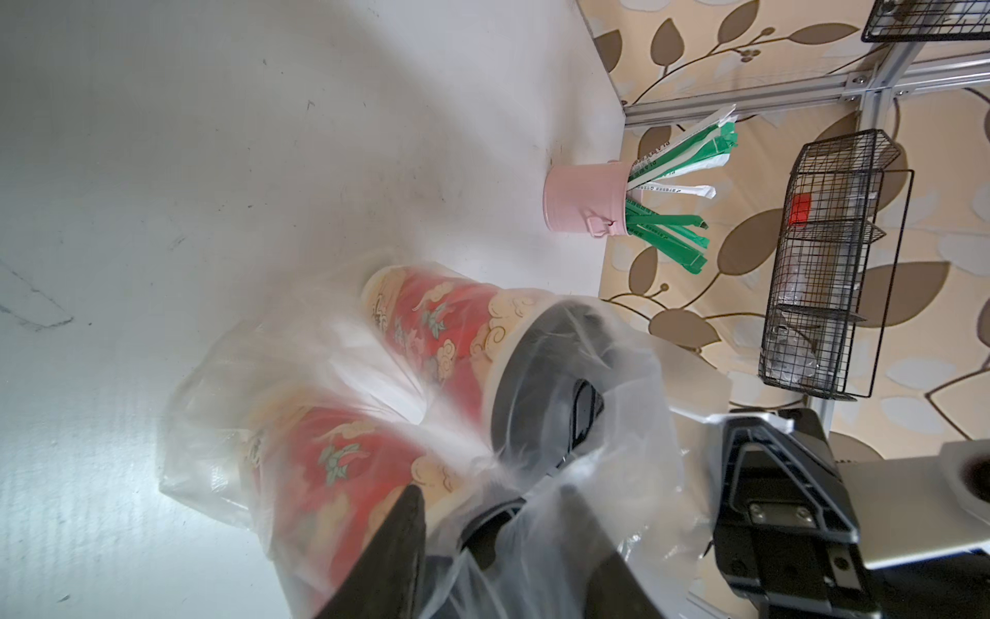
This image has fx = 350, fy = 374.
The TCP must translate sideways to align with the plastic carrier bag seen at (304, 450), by 8.9 centimeters left.
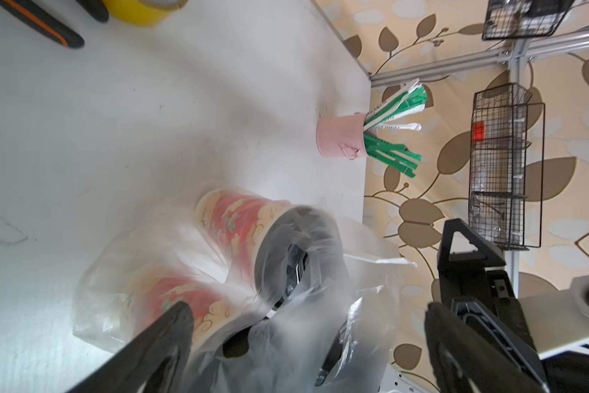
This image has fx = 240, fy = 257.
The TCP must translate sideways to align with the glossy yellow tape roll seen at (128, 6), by 16.7 centimeters left.
